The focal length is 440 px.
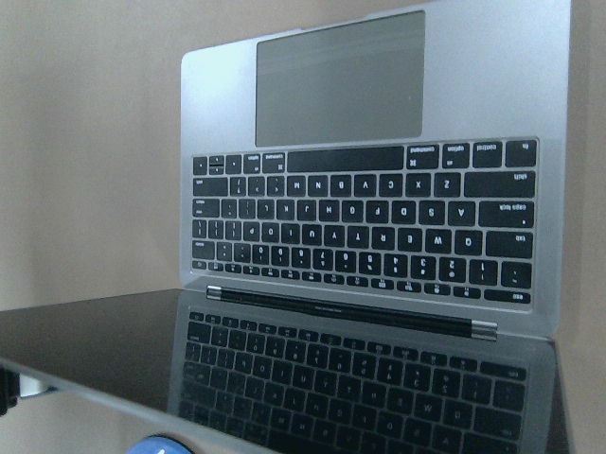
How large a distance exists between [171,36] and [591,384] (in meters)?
0.43

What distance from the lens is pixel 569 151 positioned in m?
0.26

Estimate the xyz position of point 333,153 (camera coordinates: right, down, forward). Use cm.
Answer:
(2.2, -5.4, 32.8)

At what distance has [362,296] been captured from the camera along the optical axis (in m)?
0.32

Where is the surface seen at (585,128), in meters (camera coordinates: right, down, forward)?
(0.166, -0.058, 0.257)

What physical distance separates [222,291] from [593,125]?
0.30 metres

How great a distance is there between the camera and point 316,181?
0.34 m

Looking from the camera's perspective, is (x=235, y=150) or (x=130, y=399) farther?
(x=235, y=150)

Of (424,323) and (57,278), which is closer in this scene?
(424,323)

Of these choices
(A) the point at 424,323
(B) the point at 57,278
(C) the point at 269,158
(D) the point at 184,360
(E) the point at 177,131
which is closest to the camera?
(D) the point at 184,360

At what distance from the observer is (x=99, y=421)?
0.49m

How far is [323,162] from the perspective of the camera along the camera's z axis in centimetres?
33.3

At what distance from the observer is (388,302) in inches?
12.29

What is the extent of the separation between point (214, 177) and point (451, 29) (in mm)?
219

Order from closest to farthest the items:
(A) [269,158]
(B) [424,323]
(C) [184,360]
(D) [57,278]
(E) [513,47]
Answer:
(C) [184,360]
(E) [513,47]
(B) [424,323]
(A) [269,158]
(D) [57,278]

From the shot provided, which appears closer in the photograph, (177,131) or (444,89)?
(444,89)

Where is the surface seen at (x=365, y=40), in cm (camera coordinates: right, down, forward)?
(4.4, -13.3, 31.4)

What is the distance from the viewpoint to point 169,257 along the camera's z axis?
42.6cm

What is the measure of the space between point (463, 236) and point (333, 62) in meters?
0.16

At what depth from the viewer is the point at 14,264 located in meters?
0.56

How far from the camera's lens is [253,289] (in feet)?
1.21

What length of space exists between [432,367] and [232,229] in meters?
0.21

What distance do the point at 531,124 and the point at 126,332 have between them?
28.4 centimetres
